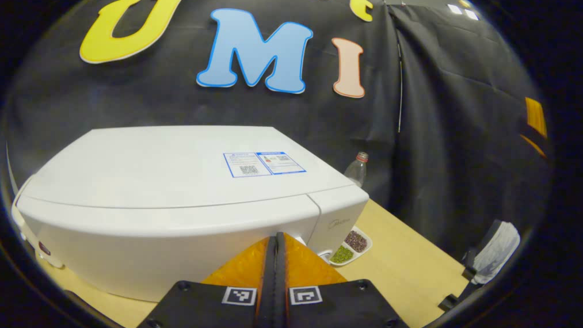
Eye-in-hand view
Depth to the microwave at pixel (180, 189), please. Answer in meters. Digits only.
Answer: 0.138
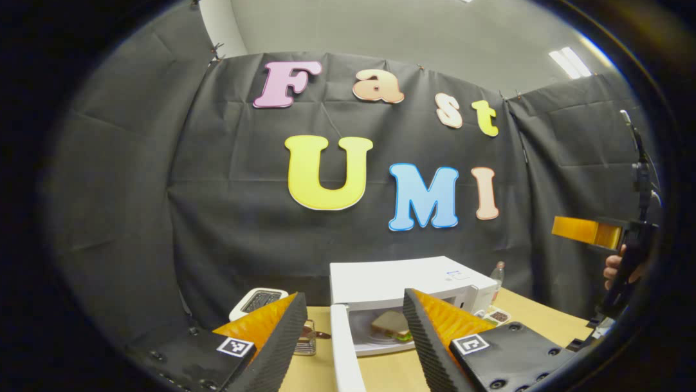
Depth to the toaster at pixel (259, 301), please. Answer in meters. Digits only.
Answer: 0.465
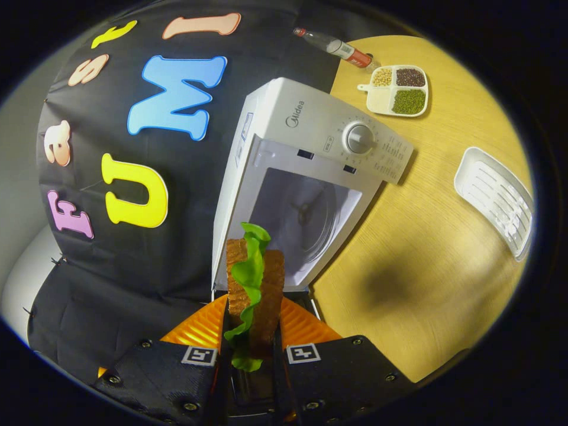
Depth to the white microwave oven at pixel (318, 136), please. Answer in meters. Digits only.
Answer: 0.191
